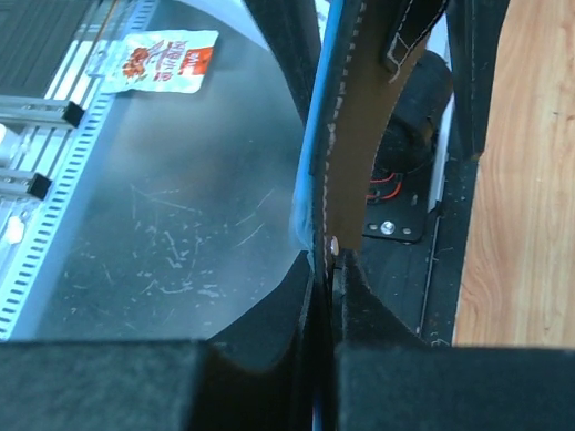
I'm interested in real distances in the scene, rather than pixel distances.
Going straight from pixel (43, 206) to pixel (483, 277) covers 0.551 m.
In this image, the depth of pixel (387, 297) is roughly 0.463 m.
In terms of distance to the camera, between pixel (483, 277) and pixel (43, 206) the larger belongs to pixel (43, 206).
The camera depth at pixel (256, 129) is 0.589 m.
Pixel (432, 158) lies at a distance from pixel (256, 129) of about 0.220 m.
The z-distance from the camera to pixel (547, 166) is 0.451 m.
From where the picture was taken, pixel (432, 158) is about 0.488 m away.
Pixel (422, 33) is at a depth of 0.139 m.
